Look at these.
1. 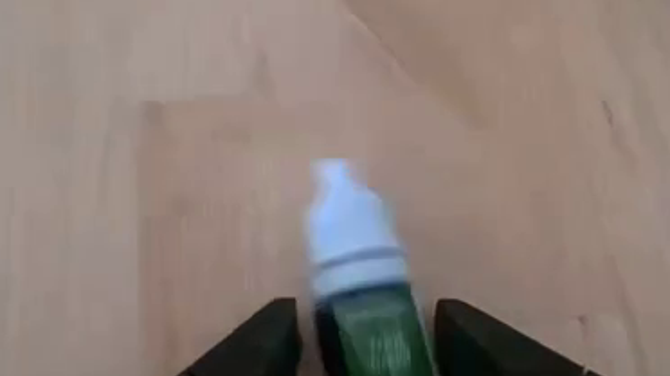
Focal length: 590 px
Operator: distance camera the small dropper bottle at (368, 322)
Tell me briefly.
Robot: Somewhere near 97 mm.
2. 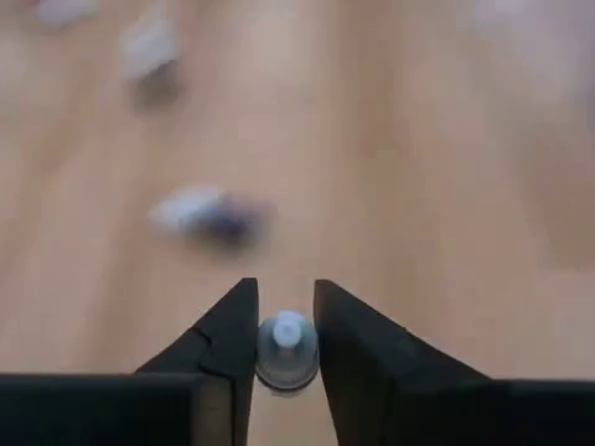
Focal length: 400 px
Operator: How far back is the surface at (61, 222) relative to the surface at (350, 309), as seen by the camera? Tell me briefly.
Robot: Depth difference is 102 mm.
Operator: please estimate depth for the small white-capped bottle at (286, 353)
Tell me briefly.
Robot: Maybe 89 mm.
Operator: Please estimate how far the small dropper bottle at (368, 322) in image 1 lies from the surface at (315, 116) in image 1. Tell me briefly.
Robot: About 43 mm, straight-line.
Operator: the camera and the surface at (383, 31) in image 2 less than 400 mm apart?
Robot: Yes
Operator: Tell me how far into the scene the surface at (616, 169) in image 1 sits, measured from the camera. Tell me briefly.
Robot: 116 mm, roughly.
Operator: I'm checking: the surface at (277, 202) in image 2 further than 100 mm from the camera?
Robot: Yes
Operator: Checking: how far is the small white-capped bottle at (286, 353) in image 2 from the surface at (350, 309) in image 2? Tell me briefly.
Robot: Close to 17 mm.
